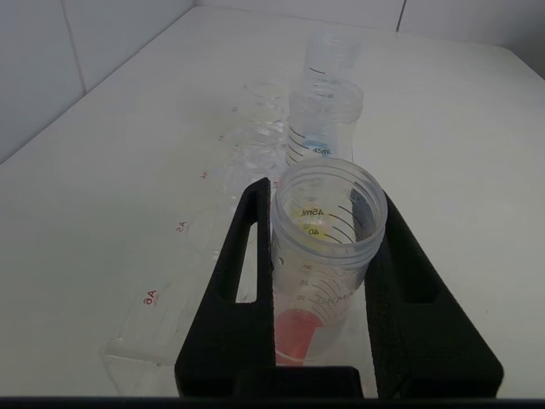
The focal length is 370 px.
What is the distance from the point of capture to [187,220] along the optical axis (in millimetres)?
265

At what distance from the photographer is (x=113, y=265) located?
0.230 meters

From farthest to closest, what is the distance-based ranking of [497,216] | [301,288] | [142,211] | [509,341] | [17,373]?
[497,216]
[142,211]
[509,341]
[17,373]
[301,288]

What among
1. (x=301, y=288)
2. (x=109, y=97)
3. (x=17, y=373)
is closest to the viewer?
(x=301, y=288)

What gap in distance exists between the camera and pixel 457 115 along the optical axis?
0.433 metres

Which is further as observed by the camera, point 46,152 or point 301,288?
point 46,152

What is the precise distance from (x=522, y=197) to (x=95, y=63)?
0.449 meters

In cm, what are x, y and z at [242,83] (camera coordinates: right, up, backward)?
(-3.6, 14.8, -44.6)

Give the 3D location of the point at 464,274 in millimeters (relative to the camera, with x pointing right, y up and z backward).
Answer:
(132, -48, -248)

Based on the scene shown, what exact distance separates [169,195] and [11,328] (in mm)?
127

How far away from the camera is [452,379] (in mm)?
62

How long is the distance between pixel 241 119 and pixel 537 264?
287 millimetres

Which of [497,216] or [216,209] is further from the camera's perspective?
[497,216]

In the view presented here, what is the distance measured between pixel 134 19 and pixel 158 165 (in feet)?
0.894

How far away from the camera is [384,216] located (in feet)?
0.328

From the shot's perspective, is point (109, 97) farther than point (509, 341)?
Yes

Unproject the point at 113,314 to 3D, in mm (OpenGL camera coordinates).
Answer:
(-89, -61, -206)

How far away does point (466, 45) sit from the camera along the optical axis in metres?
0.657

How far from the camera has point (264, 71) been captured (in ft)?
1.572

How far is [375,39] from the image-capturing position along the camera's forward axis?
62.9cm

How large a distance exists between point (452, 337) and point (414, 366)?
1.1cm

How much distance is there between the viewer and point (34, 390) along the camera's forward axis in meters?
0.174

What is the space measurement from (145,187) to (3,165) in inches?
4.51
